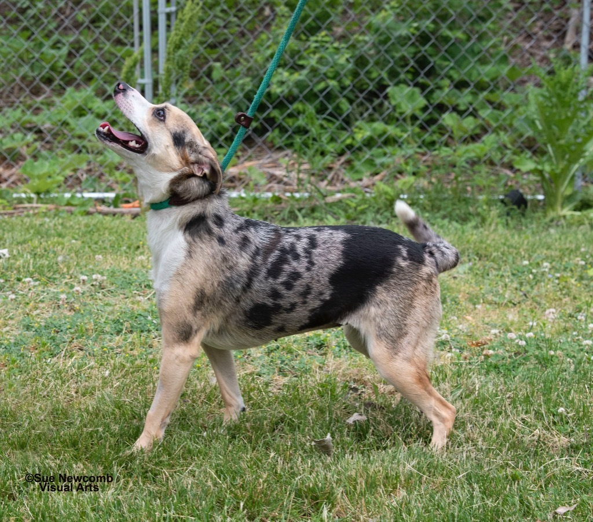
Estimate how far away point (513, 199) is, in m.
7.809
